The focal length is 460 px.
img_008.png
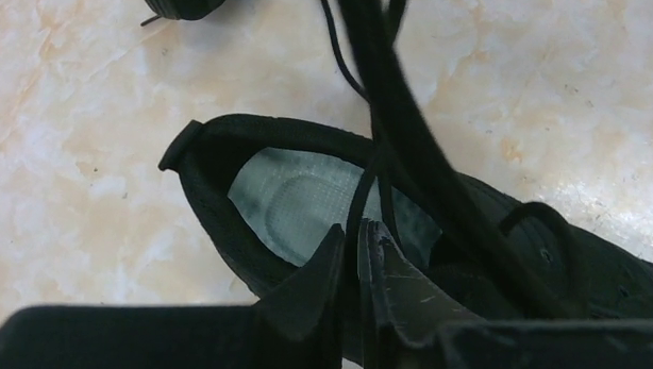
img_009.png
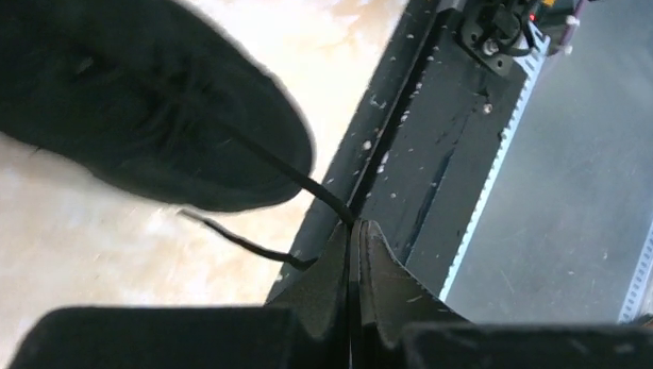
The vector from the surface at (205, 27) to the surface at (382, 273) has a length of 181 millimetres.
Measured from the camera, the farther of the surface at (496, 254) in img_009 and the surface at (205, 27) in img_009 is the surface at (496, 254) in img_009.
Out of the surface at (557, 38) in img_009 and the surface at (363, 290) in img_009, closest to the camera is the surface at (363, 290) in img_009.
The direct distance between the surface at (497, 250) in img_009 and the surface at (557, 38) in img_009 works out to 225 millimetres.
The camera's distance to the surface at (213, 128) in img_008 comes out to 157 millimetres.
